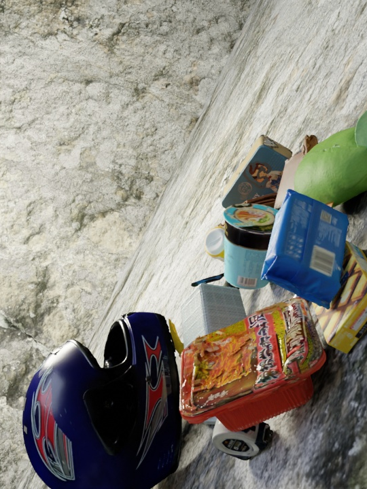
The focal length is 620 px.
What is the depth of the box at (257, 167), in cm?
130.4
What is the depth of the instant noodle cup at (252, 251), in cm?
104.6
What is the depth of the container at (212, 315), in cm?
101.5
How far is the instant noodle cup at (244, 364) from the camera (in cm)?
77.8
